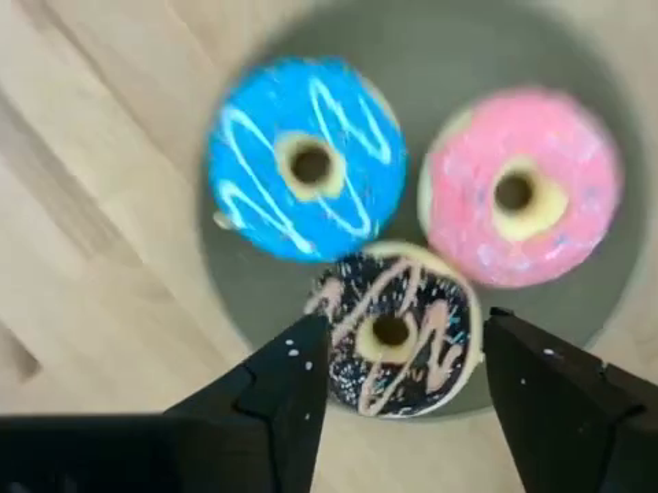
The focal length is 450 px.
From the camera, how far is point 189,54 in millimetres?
198

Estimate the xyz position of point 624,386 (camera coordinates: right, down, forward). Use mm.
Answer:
(44, 21, 63)

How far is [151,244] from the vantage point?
0.740ft

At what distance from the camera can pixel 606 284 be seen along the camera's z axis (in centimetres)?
20.4

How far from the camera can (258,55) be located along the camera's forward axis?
19.4 centimetres

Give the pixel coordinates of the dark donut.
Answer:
(420,369)

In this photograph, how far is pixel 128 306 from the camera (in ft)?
0.779

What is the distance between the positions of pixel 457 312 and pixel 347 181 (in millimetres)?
69

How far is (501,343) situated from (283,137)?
12.2cm

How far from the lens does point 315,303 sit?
0.179 metres

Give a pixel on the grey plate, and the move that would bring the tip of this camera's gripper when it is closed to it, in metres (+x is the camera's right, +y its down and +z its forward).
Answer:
(499, 40), offset (0.051, -0.104, 0.069)

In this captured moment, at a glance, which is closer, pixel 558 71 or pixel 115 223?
pixel 558 71

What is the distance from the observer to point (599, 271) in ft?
0.663

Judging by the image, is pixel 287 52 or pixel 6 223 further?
pixel 6 223

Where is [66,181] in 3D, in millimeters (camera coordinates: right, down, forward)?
(-125, -31, 222)

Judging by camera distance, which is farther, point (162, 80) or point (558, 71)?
point (162, 80)

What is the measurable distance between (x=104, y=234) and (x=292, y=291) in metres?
0.097

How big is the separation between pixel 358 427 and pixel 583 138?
0.602 ft

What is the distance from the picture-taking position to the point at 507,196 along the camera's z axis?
0.184 m
